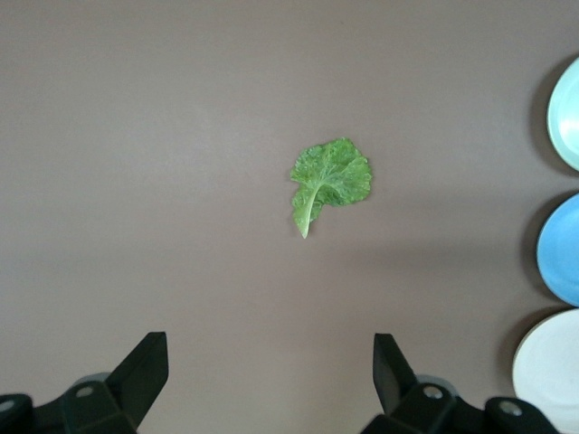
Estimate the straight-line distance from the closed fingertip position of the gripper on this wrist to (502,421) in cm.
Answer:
9.9

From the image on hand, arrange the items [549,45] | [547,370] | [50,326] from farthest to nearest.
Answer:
[50,326] > [547,370] > [549,45]

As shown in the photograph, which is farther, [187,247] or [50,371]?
[50,371]

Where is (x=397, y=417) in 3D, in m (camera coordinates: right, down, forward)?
(0.027, 0.051, 0.090)

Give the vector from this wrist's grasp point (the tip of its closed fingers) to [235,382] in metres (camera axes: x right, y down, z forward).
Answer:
(-0.096, 0.241, 0.489)

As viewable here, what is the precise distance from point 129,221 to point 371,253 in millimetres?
431

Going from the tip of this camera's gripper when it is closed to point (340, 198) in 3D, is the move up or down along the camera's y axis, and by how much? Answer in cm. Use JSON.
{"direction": "up", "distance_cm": 10.0}

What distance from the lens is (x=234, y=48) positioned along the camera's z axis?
57.4 centimetres

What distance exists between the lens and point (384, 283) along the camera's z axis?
0.610 metres

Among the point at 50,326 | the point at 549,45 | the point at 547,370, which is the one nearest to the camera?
the point at 549,45

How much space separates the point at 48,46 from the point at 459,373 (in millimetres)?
916

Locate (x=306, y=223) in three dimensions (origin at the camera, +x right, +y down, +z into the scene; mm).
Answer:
(23, 5, 584)

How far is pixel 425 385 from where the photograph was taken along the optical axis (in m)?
0.110

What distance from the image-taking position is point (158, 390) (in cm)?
13.8

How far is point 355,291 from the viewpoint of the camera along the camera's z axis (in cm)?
61.5

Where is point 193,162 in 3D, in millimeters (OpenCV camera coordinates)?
(-171, -101, 604)

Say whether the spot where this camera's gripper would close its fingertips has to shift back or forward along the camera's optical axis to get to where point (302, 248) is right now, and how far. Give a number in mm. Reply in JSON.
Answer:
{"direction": "forward", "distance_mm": 447}

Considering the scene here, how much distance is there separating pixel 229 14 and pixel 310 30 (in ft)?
0.445

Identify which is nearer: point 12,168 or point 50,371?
point 12,168

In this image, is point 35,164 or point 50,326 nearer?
point 35,164

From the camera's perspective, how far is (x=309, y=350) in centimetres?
63.5

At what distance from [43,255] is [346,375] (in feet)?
1.971

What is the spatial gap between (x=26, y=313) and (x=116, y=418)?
0.751m

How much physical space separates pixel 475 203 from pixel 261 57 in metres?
0.430

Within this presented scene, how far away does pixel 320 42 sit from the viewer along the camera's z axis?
0.564m

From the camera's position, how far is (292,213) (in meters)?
0.605

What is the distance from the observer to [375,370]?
0.477 ft
